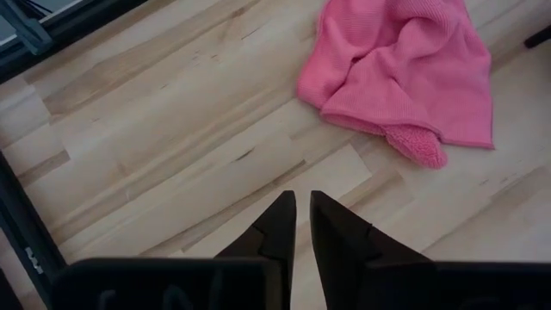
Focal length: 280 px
| pixel <73, 120> distance to camera (centimetres) | 29 |
| pixel <324, 179> vs pixel <411, 280> depth delta (centimetres) | 25 |
| depth to pixel <309, 170> (centimetres) | 29 |
| estimated 3D distance, pixel <325, 103> to pixel <324, 179> (centimetres) | 8 |
| pixel <325, 103> camera depth (centimetres) | 28 |
| true distance pixel <136, 161> to pixel <309, 170> (centimetres) | 18 |
